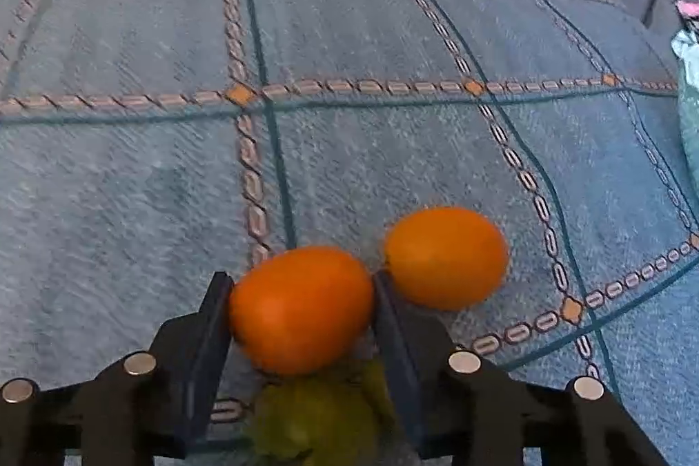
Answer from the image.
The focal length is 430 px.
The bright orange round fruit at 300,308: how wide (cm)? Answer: 3.8
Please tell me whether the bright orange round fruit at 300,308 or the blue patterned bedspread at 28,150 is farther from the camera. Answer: blue patterned bedspread
